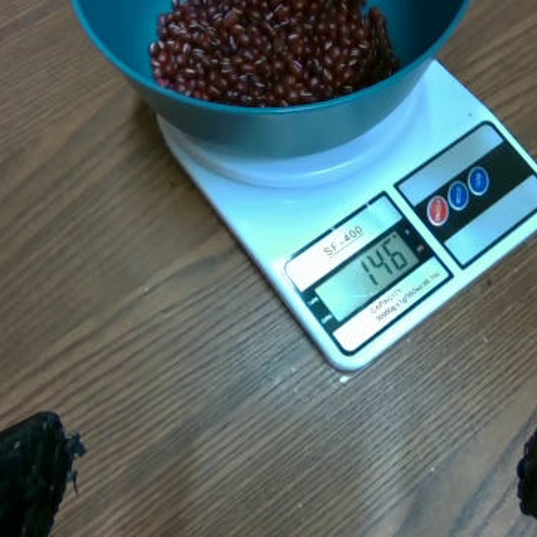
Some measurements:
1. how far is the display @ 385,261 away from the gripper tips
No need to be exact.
0.15 meters
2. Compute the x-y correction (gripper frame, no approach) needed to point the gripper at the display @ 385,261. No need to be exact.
Right 0.04 meters, then down 0.03 meters
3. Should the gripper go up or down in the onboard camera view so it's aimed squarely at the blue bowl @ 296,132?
Up
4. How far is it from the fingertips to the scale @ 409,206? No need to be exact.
0.17 meters
